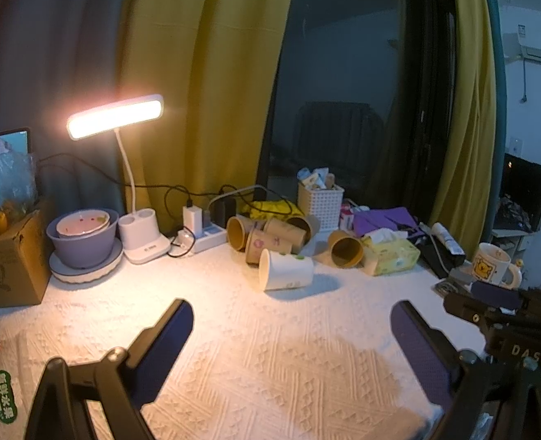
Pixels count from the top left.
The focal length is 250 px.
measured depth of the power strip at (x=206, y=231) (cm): 56.6
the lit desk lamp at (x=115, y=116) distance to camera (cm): 29.9
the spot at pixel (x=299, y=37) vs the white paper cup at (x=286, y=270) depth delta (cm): 30.9
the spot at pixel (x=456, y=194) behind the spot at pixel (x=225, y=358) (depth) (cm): 64.7
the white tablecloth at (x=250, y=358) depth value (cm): 28.8
